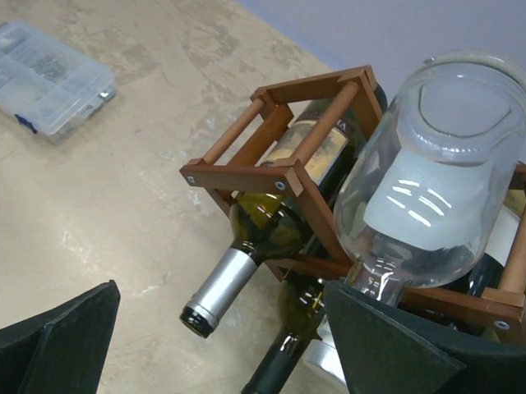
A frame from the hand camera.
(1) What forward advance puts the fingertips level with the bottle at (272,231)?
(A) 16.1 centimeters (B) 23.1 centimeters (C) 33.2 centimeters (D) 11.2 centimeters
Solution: D
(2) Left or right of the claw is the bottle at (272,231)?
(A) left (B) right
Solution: B
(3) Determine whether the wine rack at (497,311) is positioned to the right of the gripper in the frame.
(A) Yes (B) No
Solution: A
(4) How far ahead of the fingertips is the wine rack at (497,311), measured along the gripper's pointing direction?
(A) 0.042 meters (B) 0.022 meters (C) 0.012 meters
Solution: B
